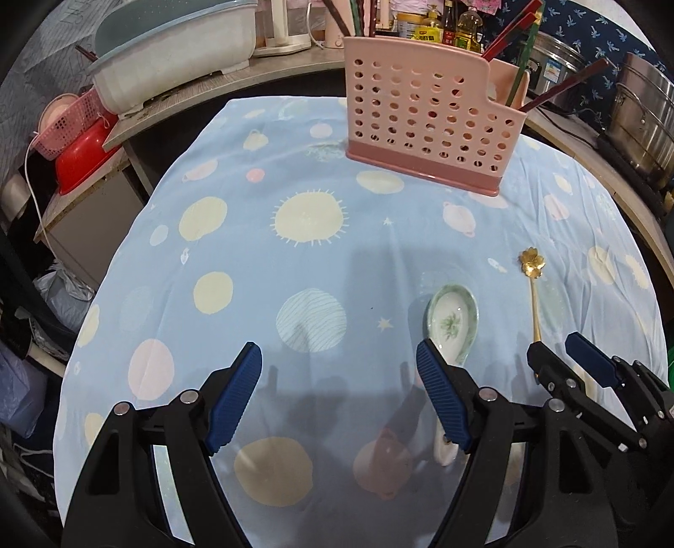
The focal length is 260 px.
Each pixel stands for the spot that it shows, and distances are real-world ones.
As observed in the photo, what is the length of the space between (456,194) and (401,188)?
59 mm

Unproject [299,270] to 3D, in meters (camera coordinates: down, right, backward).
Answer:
(-0.003, -0.028, -0.194)

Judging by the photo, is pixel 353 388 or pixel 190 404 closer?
pixel 190 404

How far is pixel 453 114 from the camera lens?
189 mm

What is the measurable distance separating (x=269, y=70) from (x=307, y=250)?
44.4 cm

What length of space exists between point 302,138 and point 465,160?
0.658 ft

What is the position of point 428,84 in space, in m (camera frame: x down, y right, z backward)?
(-0.168, 0.081, -0.175)

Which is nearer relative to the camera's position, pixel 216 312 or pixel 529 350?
pixel 529 350

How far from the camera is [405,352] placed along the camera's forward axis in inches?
6.19

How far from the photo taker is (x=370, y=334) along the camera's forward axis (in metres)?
0.165

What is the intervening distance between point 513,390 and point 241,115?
47.7 centimetres

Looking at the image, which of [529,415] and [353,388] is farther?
[353,388]

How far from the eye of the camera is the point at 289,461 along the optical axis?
119 mm

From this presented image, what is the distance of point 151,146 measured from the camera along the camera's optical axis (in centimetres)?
40.3

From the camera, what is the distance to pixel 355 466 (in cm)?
11.8

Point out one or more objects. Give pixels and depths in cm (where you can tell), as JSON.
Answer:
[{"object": "pink perforated utensil caddy", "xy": [426, 122], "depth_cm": 20.9}, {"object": "red basin", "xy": [80, 156]}, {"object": "gold flower-bowl spoon", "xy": [533, 287], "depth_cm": 17.8}, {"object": "grey-lidded dish rack", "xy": [169, 47]}, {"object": "white ceramic soup spoon", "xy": [452, 325], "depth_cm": 16.2}]

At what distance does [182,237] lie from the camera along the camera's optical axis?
21.4cm

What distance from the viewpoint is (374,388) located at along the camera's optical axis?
5.73 inches
